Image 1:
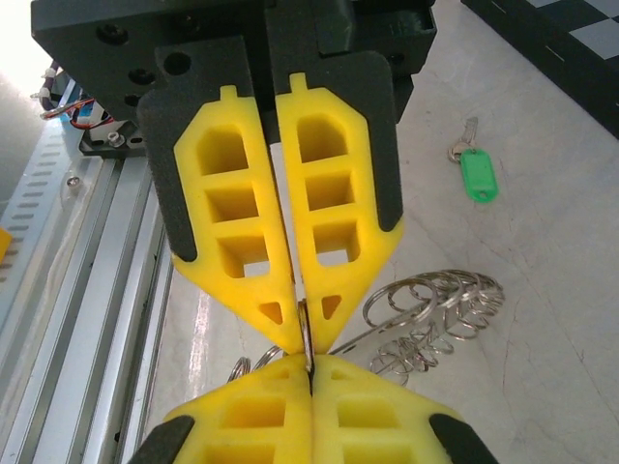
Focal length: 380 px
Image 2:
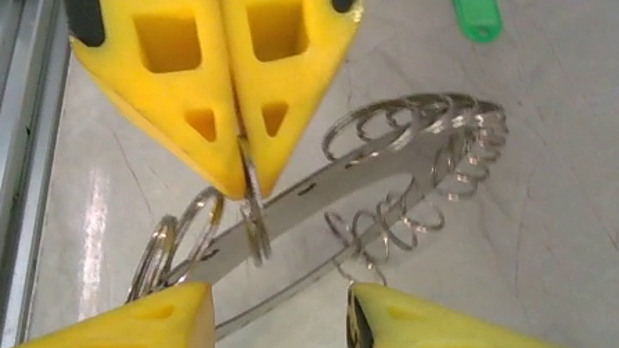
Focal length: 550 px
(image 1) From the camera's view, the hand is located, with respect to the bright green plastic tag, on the left.
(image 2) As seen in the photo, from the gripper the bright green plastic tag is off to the right.
